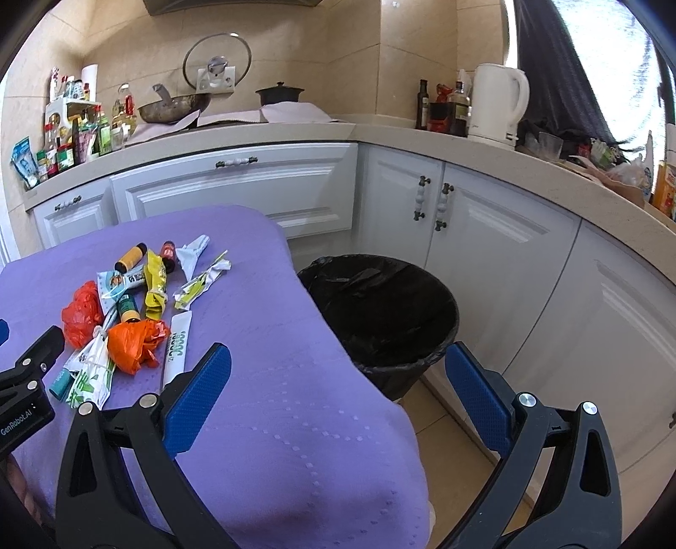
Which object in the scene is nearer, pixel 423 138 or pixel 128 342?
pixel 128 342

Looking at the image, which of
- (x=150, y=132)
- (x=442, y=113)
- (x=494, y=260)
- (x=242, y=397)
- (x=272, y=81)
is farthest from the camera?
(x=272, y=81)

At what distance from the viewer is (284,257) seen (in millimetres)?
329

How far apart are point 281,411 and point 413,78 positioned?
3.786ft

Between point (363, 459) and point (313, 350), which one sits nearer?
point (363, 459)

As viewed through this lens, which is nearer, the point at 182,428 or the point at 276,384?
the point at 182,428

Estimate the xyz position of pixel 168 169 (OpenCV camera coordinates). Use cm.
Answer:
(-46.4, -28.2, 55.7)

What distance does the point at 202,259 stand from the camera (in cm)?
31.8

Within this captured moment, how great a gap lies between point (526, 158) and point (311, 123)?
613 millimetres

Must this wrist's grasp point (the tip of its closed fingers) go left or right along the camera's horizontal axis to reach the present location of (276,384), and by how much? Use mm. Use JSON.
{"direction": "left", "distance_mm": 47}

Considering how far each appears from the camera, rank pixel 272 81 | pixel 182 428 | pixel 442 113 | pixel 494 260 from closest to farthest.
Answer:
1. pixel 182 428
2. pixel 494 260
3. pixel 442 113
4. pixel 272 81

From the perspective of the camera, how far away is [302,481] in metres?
0.117

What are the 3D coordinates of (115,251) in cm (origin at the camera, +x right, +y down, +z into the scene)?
(-38.4, -3.6, 32.5)

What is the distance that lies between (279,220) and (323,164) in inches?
8.80

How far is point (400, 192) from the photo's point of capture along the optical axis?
0.699 meters

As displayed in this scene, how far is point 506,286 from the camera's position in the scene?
45.5cm

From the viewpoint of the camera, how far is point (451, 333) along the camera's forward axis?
322 mm

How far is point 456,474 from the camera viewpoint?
549mm

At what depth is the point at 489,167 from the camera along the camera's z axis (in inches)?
15.91

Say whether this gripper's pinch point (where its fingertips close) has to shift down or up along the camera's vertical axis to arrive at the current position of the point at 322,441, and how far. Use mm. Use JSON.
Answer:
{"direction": "down", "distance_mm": 71}

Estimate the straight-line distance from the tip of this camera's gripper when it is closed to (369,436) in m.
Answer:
0.075

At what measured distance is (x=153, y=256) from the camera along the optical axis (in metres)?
0.249

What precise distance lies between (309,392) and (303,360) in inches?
1.17

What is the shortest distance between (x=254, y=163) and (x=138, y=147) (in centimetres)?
36.1

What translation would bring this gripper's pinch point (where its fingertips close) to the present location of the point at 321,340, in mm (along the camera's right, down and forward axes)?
(-15, 19, 81)

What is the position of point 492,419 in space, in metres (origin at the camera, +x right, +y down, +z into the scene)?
(0.050, 0.048, 0.065)

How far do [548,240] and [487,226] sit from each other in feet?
0.474
